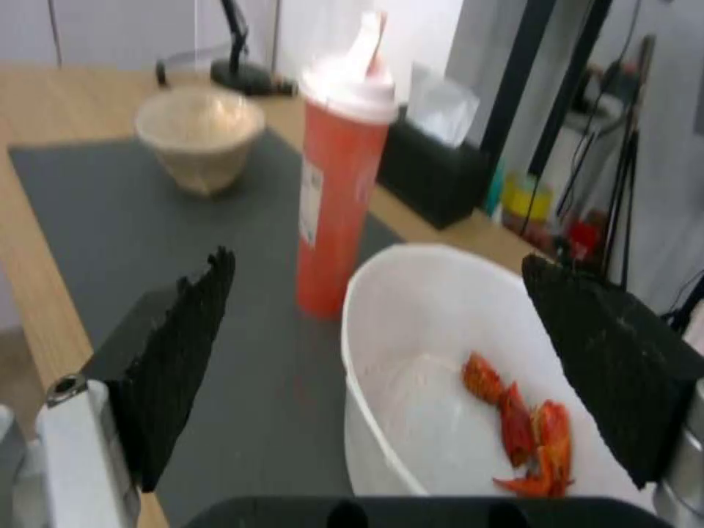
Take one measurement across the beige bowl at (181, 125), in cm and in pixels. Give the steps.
True size ≈ 14.8 cm
Edges: (142, 104), (245, 159)
Size in pixels = √((245 - 142)² + (159 - 104)²) = 117 px
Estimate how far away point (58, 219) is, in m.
0.397
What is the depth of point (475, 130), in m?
0.864
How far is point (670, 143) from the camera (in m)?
1.965
